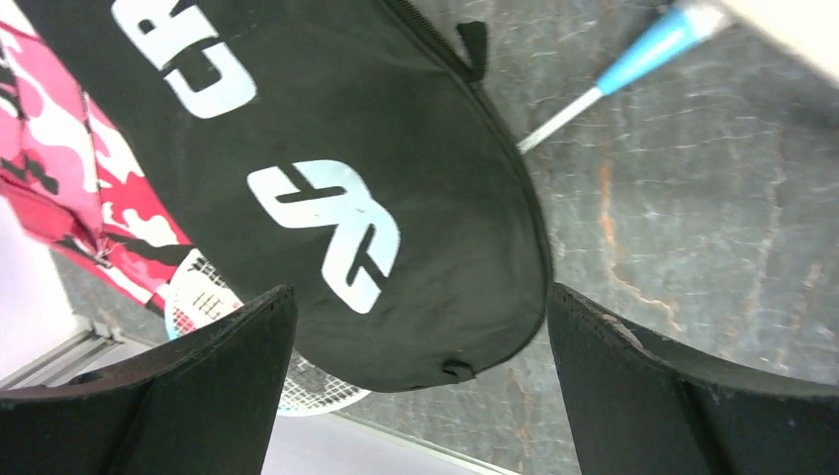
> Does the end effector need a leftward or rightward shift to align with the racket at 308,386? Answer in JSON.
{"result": "left"}
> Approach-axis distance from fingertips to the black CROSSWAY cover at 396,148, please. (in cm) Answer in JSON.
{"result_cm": 11.5}
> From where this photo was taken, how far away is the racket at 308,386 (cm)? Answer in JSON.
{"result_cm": 41.3}
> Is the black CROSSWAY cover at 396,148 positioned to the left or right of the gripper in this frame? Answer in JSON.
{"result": "left"}
